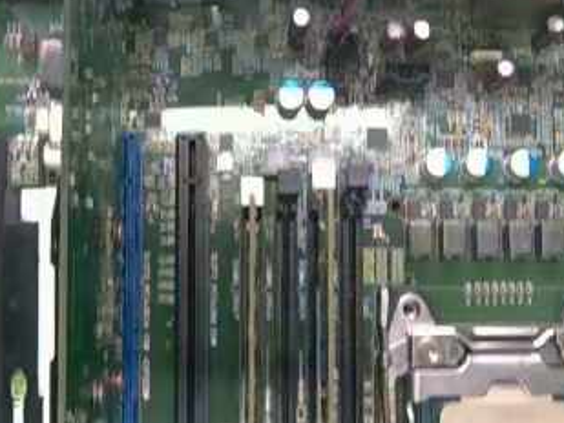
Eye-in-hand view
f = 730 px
Question: Depth of the point at (234, 33) from the viewer? [millimeters] Answer in a sentence.
Answer: That's 232 millimeters.

Question: Give an estimate of the distance between the point at (543, 57) and the point at (57, 124). [millimeters] Tell me briefly.
Answer: Around 156 millimeters.

Question: What's the camera-distance offset of the point at (484, 232) beyond the point at (57, 124)? [millimeters] Tell me briefly.
Answer: Looks like 63 millimeters.

Question: For the point at (543, 57) and the point at (110, 185), which is farther from the camera? Answer in a sentence.
Answer: I'd go with the point at (543, 57).

Question: What's the z-distance of the point at (289, 62) from the camera? [millimeters] Answer in a sentence.
Answer: I'd estimate 231 millimeters.

Question: How far away does the point at (117, 84) sit from the point where this was shot? [millimeters] Tell me briefly.
Answer: 205 millimeters or so.

